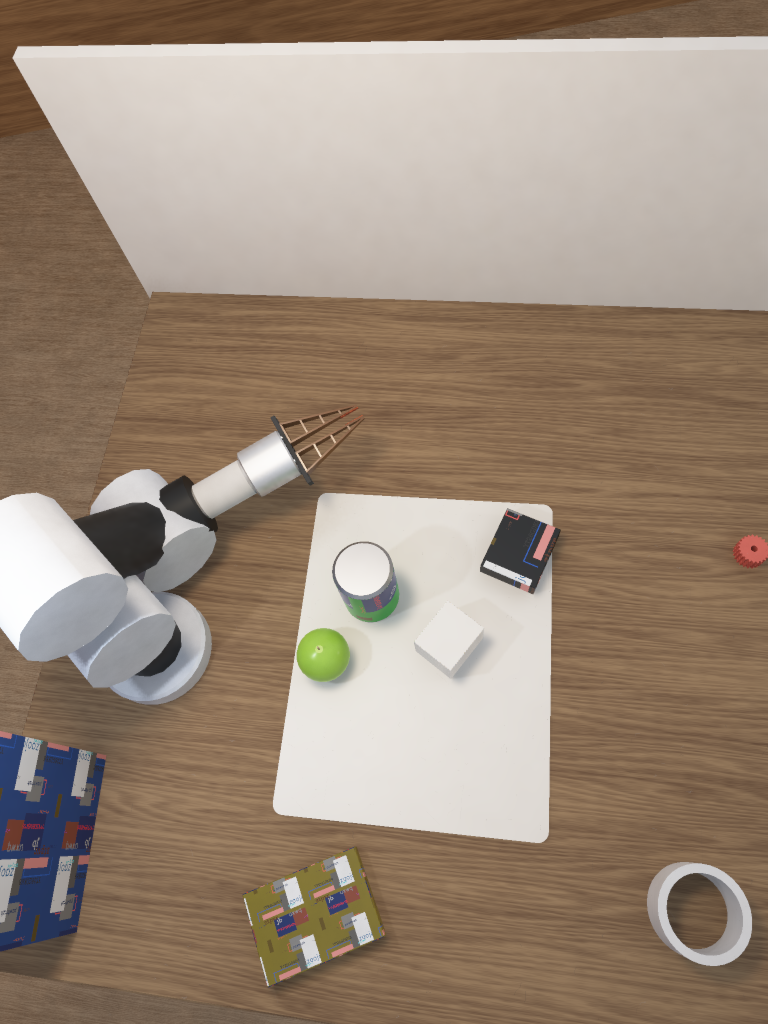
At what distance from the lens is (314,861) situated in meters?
0.86

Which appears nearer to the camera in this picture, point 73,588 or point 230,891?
point 73,588

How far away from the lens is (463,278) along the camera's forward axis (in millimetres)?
1119

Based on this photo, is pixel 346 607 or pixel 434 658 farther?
pixel 346 607

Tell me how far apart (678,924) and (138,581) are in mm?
703

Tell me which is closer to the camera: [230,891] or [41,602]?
[41,602]

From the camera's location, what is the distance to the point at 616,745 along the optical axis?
2.898ft

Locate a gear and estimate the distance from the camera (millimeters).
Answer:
[751,551], 941 millimeters

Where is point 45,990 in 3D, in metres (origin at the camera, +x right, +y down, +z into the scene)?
(-0.756, 1.069, 1.648)

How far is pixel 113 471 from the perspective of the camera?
1.10 m

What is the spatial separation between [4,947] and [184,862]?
0.675 ft

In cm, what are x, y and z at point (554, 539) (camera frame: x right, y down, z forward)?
(22.3, 3.6, 96.4)

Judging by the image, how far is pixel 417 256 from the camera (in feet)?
3.57

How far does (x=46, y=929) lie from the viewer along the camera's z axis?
2.596 feet

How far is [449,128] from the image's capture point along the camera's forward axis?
88.4 cm

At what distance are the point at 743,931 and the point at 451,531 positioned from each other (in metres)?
0.55

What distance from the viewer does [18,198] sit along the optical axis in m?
2.67

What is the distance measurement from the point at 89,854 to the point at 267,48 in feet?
3.15
